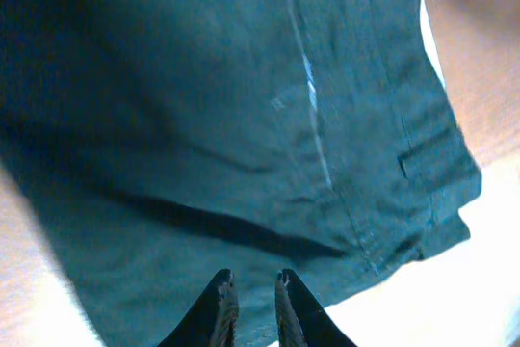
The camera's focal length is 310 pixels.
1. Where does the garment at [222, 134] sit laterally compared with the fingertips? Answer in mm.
left: 19 mm
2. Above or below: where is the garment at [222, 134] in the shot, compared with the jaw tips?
above
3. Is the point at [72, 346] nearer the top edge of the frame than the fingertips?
no
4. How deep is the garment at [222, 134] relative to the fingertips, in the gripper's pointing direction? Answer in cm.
~10.2 cm
